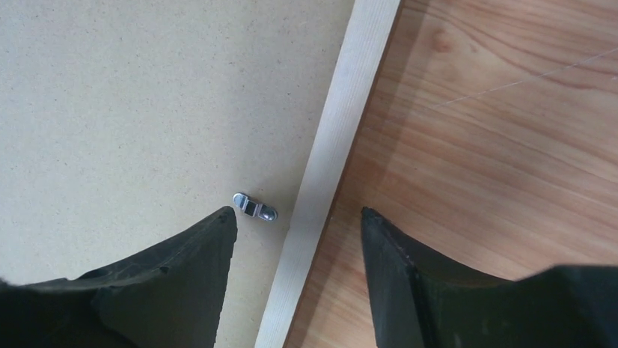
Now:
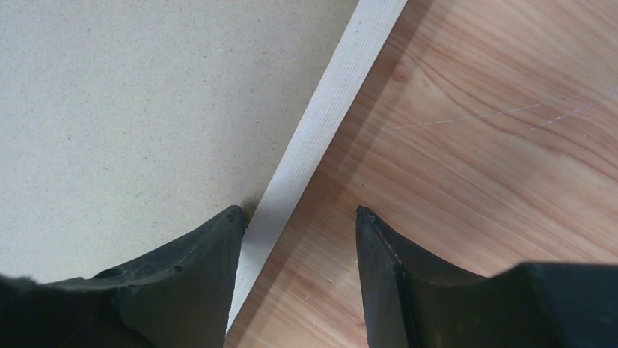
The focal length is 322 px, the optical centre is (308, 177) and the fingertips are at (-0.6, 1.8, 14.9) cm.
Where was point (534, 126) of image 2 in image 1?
[616, 74]
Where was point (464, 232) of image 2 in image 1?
[540, 208]
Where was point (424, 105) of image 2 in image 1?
[475, 73]
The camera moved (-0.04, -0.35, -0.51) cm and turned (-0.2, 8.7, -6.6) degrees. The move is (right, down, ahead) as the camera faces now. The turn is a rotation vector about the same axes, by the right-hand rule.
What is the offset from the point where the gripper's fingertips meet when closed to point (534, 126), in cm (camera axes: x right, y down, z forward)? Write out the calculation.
In image 1: (616, 74)
Lens distortion: small
Without the rotation = (616, 74) rotated by (0.2, -8.7, 6.6) degrees = (542, 114)
Disparity in y = 114 - 126 = -12 px
Pixels from centre = 114 - 177 = -63 px
Depth = (focal length * move down - pixels from centre * move ahead) / disparity = (322 * (-0.35) - (-63) * (-0.51)) / (-12) = (-112.7 - 32.13) / (-12) = -144.83 / (-12) = 12.1 cm
Right of the camera = (x - centre x) * depth / focal length = (534 - 308) * 12.1 / 322 = 8.5 cm
Down from the camera = (y - centre y) * depth / focal length = (126 - 177) * 12.1 / 322 = -1.9 cm
From the fingertips = (right, down, depth) - fingertips = (8.5, -1.9, 12.1) - (-0.6, 1.8, 14.9) = (9.1, -3.7, -2.8) cm
If I closed now, would that point be between the fingertips? no
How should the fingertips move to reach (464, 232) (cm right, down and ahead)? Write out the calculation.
In image 1: (540, 208)
Lens distortion: small
Without the rotation = (540, 208) rotated by (0.2, -8.7, 6.6) degrees = (468, 226)
Disparity in y = 226 - 232 = -6 px, too small to triangulate
Estimated depth ~ 14.7 cm
Right of the camera = (x - centre x) * depth / focal length = (464 - 308) * 14.7 / 322 = 7.1 cm
Down from the camera = (y - centre y) * depth / focal length = (232 - 177) * 14.7 / 322 = 2.5 cm
From the fingertips = (right, down, depth) - fingertips = (7.1, 2.5, 14.7) - (-0.6, 1.8, 14.9) = (7.7, 0.7, -0.2) cm
If I closed now, would that point be between the fingertips? no
